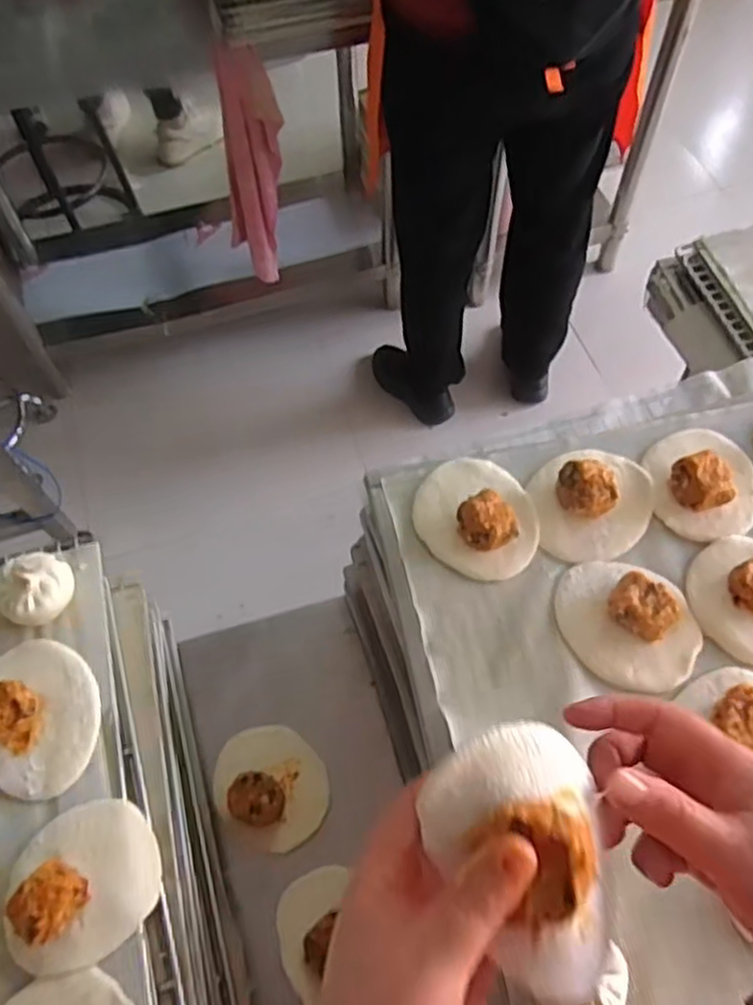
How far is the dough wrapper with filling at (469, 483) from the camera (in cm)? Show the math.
Edge pixels: (411, 520), (538, 520)
Physical size ≈ 9.4 cm
Size in pixels = 538 − 411 = 127 px
Focal length ≈ 740 px
Depth = focal length × physical size ÷ size in pixels = 740 × 9.4 ÷ 127 = 54.8 cm
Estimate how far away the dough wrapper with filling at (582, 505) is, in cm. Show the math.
Edge pixels: (526, 490), (653, 490)
Physical size ≈ 9.5 cm
Size in pixels = 653 − 526 = 127 px
Depth = focal length × physical size ÷ size in pixels = 740 × 9.5 ÷ 127 = 55.4 cm
